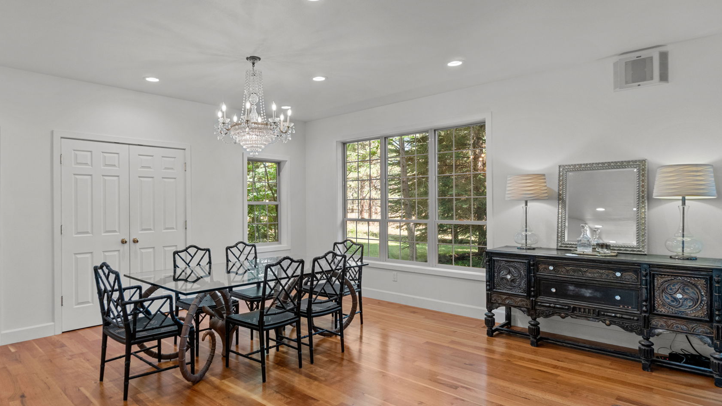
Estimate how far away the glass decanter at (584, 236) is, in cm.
405.1
